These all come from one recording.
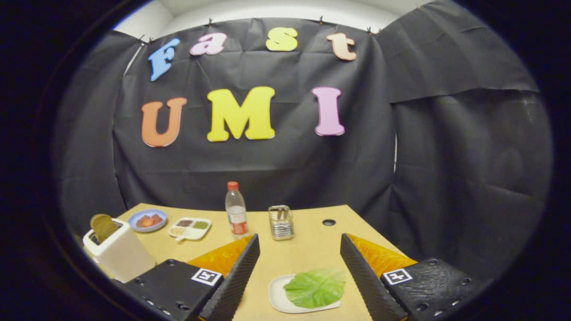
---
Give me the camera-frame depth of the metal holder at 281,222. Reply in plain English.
Seen from the camera, the metal holder at 281,222 lies at a depth of 0.508 metres.

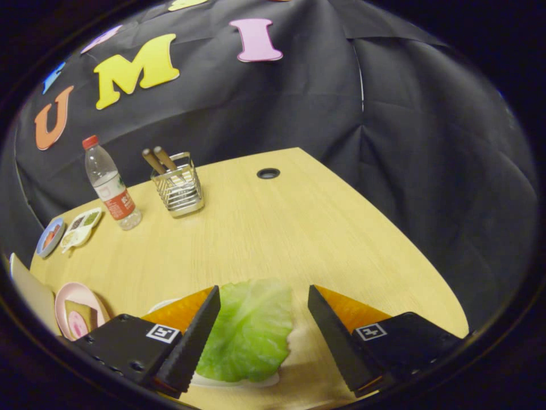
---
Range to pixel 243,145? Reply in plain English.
From the lens, pixel 243,145 is about 0.663 metres away.

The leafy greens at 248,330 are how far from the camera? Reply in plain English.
From where the picture was taken, the leafy greens at 248,330 are about 0.132 metres away.

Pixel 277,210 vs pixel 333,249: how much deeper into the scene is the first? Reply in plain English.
Along the optical axis, pixel 277,210 is offset behind pixel 333,249 by 0.088 metres.

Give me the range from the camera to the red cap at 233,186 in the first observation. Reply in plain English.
The z-distance from the camera to the red cap at 233,186 in the first observation is 0.477 metres.

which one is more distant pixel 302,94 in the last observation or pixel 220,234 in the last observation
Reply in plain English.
Comparing pixel 302,94 in the last observation with pixel 220,234 in the last observation, the object at greater depth is pixel 302,94 in the last observation.

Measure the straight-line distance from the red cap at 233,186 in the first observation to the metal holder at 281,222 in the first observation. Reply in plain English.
The distance of the red cap at 233,186 in the first observation from the metal holder at 281,222 in the first observation is about 0.200 metres.

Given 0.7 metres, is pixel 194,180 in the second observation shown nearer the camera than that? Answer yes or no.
Yes

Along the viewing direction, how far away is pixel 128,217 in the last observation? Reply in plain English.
The z-distance from the camera to pixel 128,217 in the last observation is 0.291 metres.

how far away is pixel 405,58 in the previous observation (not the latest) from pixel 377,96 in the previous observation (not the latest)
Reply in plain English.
The Euclidean distance from pixel 377,96 in the previous observation (not the latest) to pixel 405,58 in the previous observation (not the latest) measures 0.356 metres.

